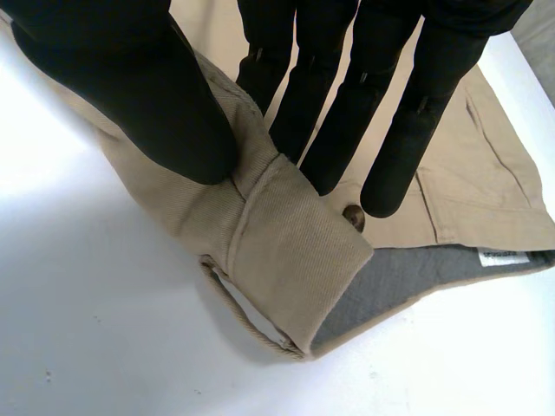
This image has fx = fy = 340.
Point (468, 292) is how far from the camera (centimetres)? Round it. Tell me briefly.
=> 26 cm or so.
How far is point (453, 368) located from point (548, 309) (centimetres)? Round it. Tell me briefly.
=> About 14 cm apart.
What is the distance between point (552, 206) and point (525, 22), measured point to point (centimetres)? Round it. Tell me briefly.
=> I get 37 cm.
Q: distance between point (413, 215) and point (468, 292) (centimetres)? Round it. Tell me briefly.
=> Approximately 7 cm.
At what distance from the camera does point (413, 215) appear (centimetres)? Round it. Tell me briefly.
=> I'd say 26 cm.
